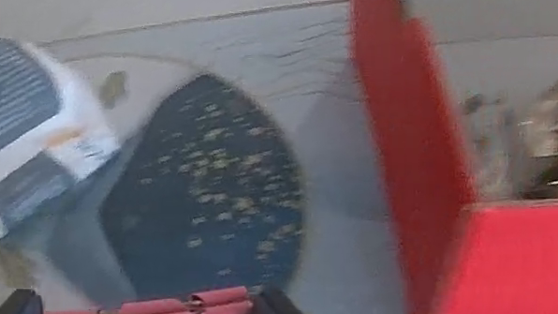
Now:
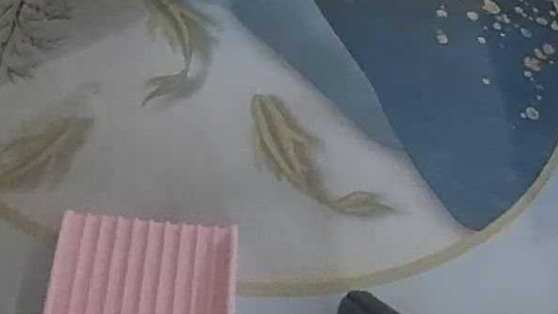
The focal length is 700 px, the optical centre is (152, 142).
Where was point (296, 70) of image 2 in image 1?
[84, 293]
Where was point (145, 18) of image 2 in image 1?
out of view
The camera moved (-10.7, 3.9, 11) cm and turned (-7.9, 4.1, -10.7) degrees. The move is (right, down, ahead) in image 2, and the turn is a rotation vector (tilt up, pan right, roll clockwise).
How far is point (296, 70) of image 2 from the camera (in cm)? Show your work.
Same point in image 1: (84, 293)
Lens distortion: small
Corrected for the turn = (84, 293) rotated by (7.9, -4.1, 10.7) degrees = (17, 176)
Disparity in x = 17 - 296 = -279 px
Pixels from centre = 17 - 152 = -135 px
Depth = (focal length * move right - pixels from centre * move ahead) / disparity = (700 * (-10.7) - (-135) * 11) / (-279) = (-7490 - (-1485)) / (-279) = -6005 / (-279) = 21.5 cm
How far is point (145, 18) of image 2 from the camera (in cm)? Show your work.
Same point in image 1: out of view, so can't triangulate
Depth by eye ~ 22.4 cm
